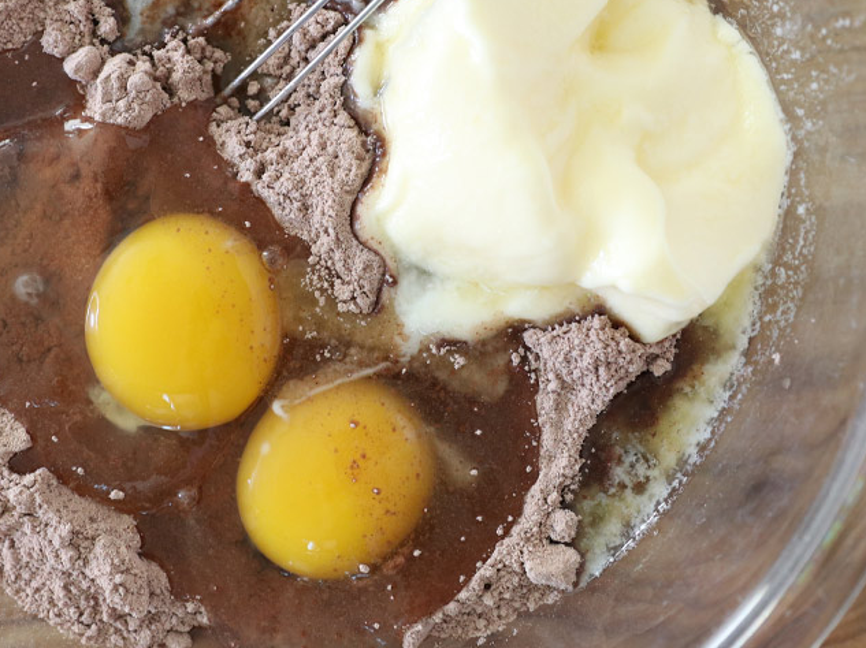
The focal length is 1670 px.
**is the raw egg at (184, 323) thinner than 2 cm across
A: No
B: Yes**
A: No

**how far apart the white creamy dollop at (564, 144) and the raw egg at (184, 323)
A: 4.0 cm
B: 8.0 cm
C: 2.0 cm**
B: 8.0 cm

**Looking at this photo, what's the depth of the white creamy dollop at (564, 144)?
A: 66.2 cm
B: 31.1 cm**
B: 31.1 cm

